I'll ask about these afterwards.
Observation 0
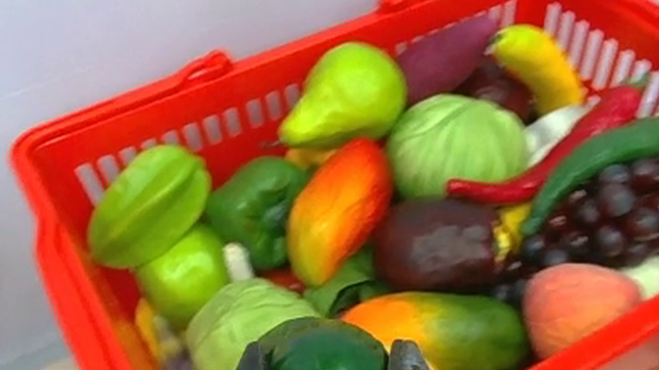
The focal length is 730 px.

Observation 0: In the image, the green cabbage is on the right.
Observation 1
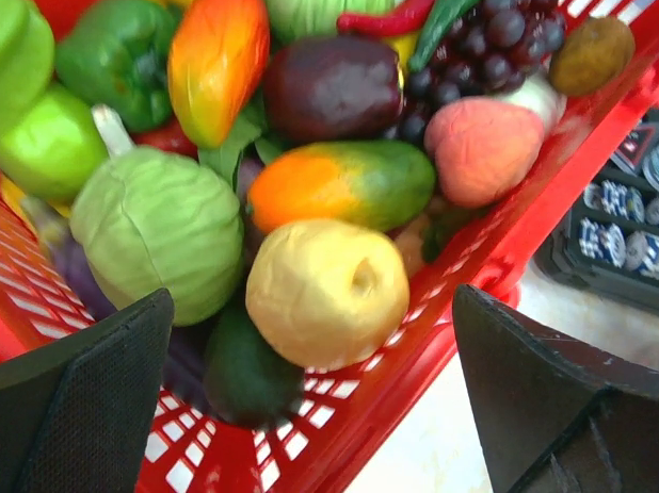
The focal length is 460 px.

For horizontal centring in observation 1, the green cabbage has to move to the right.
